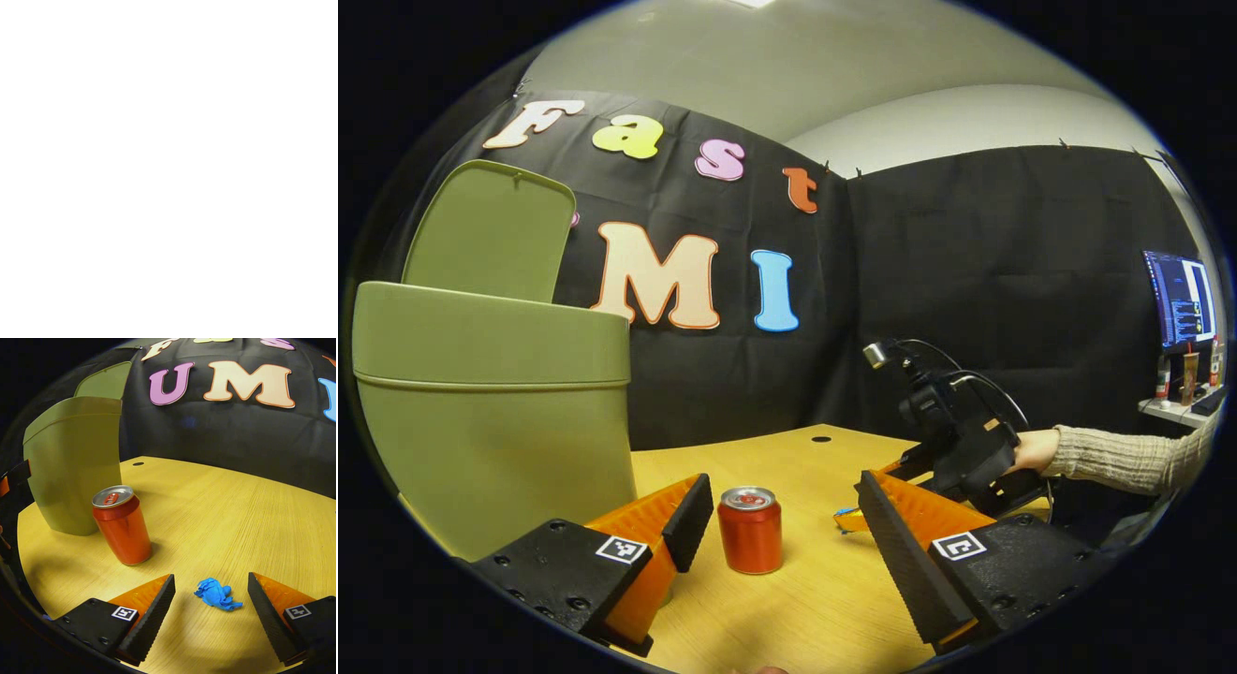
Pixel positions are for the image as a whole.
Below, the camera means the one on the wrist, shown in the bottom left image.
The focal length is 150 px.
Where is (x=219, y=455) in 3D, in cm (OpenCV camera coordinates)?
(21.4, -25.9, 58.4)

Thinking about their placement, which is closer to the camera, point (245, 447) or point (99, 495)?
point (99, 495)

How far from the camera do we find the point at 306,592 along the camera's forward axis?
4.10 inches

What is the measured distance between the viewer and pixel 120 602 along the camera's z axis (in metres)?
0.09

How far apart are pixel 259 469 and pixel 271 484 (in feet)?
0.31

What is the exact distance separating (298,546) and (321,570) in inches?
3.06

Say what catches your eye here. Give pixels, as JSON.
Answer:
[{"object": "crumpled paper", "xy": [216, 594]}]

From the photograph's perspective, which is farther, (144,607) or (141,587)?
(141,587)

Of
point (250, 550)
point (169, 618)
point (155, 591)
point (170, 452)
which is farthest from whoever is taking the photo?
point (170, 452)

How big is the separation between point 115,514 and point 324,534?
1.370 ft

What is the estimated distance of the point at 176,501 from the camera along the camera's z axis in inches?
15.47

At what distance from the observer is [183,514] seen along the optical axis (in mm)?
334

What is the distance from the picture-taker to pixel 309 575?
0.411ft

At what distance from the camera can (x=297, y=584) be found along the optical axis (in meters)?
0.12

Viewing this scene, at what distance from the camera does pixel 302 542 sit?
0.19 m

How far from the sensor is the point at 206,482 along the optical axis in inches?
18.77

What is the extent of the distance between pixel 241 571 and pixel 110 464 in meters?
0.35

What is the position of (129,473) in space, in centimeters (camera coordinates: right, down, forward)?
(-17.8, -15.7, 62.9)
